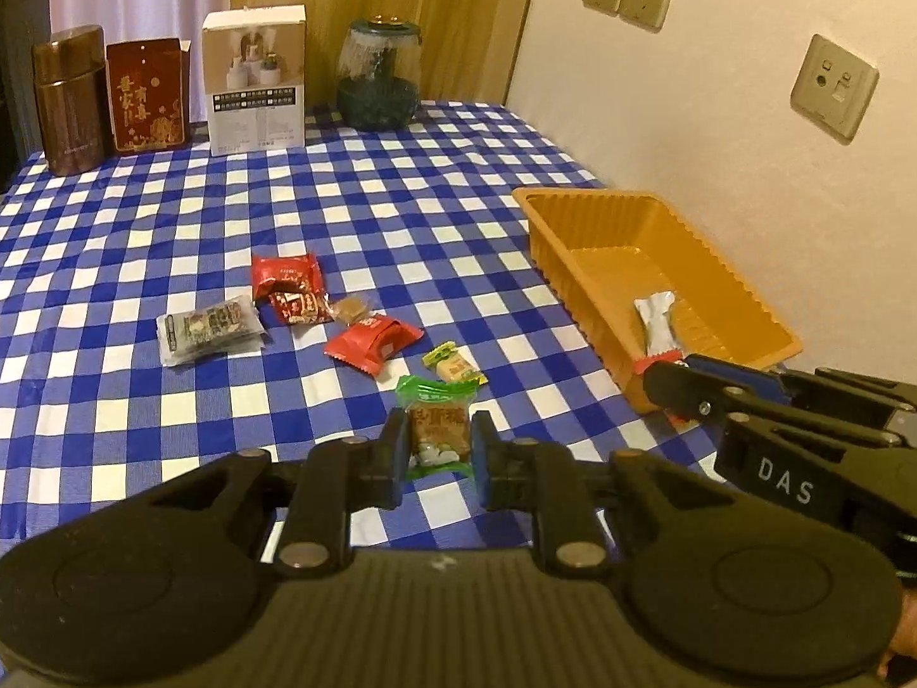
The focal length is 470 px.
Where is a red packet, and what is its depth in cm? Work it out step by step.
Location: (376, 336)
Edges: (356, 321), (387, 358)
Apparent span = √((387 − 356)² + (358 − 321)²) = 48 px
Physical span ≈ 3.6 cm
Depth = focal length × physical span ÷ apparent span = 470 × 3.6 ÷ 48 = 35.2 cm
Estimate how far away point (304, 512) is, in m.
0.071
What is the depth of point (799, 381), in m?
0.148
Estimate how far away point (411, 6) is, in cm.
65.9
